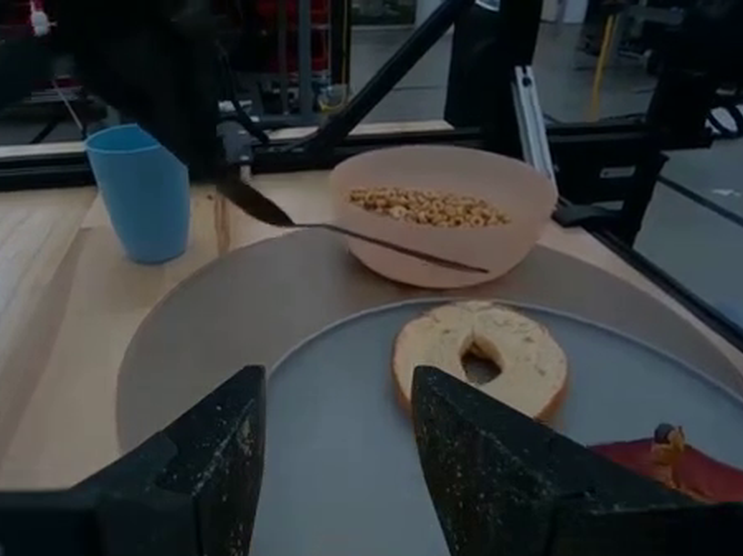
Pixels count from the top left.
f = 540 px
Question: If the bagel stays put and the light blue cup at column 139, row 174 is nudged so they touch, which way is the light blue cup nudged, left or right, as the camera sees it?
Answer: right

Question: To shift a digital zoom from framing the light blue cup to framing the bagel, which horizontal direction must the view pan in the image, left or right?
Answer: right

